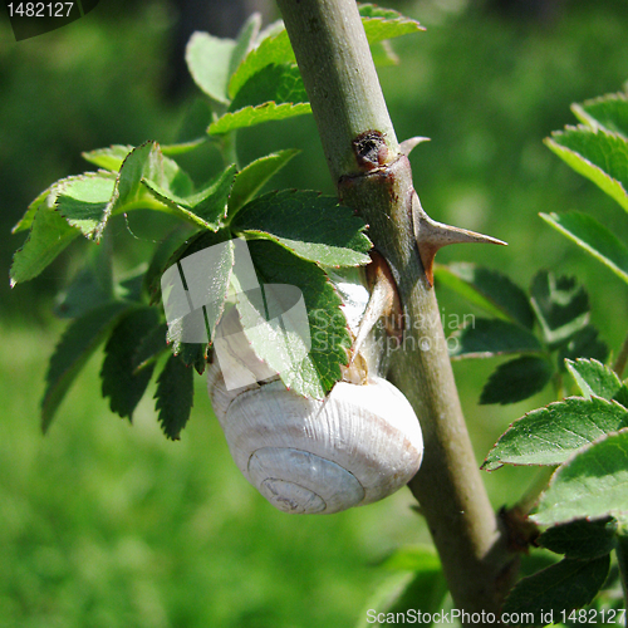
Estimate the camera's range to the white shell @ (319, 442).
about 0.090 metres
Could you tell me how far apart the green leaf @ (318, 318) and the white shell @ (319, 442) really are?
about 0.014 metres
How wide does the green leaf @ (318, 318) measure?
about 0.009 metres
